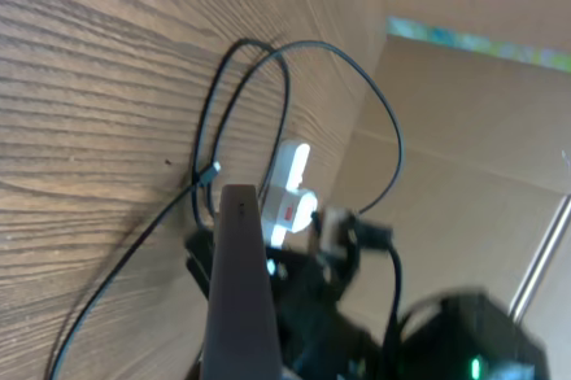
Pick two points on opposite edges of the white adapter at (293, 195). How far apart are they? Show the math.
Actual span: about 6.9 cm
Edges: (267, 189), (317, 202)
Span in pixels = sqrt((317 - 267)^2 + (202 - 189)^2) = 52 px
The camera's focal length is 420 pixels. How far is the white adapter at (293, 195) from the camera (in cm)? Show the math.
Distance = focal length * actual span / span in pixels = 420 * 6.9 / 52 = 55.7 cm
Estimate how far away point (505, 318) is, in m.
0.264
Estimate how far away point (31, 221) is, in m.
0.220
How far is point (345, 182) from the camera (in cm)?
94.3
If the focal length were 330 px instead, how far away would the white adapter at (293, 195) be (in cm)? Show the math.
Distance = focal length * actual span / span in pixels = 330 * 6.9 / 52 = 43.8 cm
